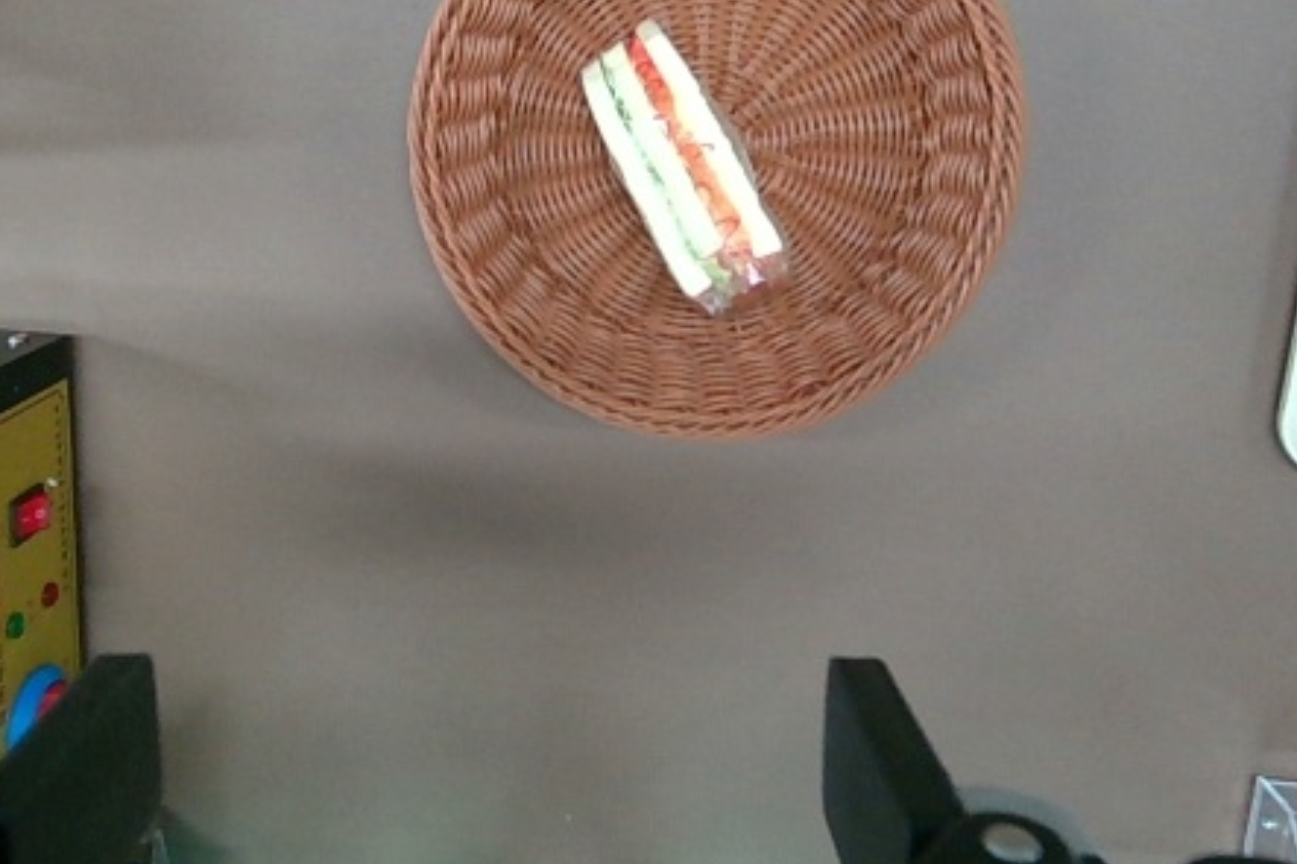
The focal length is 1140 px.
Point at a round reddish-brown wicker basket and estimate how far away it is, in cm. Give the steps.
Location: (871, 89)
Edge pixels: (408, 130), (1023, 130)
Size in the image = 1023 - 408 = 615 px
Real size ~ 29.3 cm
Distance = focal length * real size / size in the image = 1140 * 29.3 / 615 = 54.3 cm
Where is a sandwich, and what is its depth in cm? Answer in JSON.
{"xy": [677, 165], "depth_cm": 51.0}
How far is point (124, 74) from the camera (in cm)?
61.2
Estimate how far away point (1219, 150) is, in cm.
58.5
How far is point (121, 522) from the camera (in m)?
0.666
